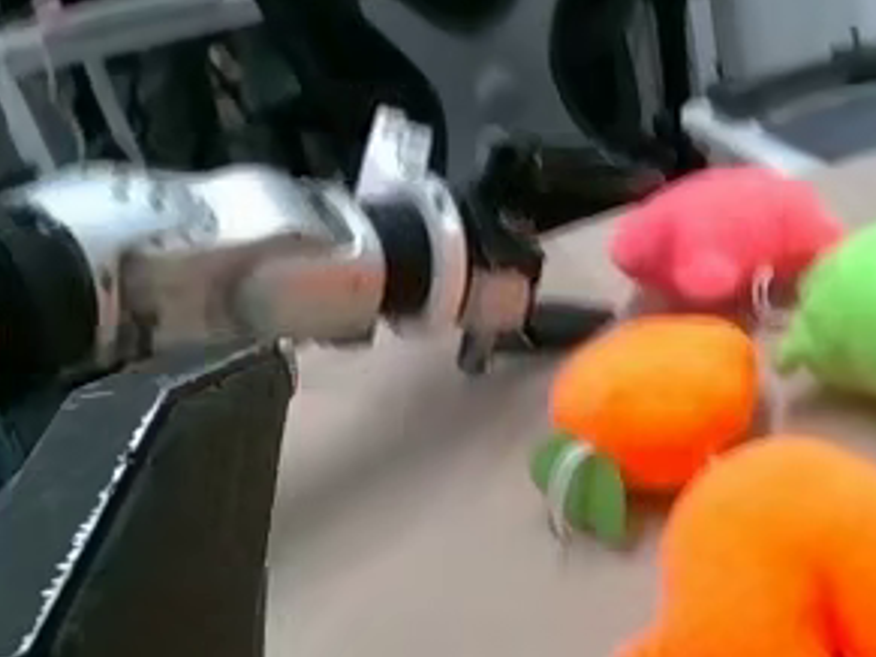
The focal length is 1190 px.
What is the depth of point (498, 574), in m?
0.40
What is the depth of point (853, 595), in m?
0.30
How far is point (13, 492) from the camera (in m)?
0.07
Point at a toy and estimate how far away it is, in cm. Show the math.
Position in the image: (717, 233)
Opposite edges: (664, 298), (785, 176)
Size in the image = √((785 - 664)² + (298 - 176)²) = 172 px
True size ≈ 8.2 cm
Distance from the camera = focal length × true size / size in the image = 1190 × 8.2 / 172 = 56.7 cm
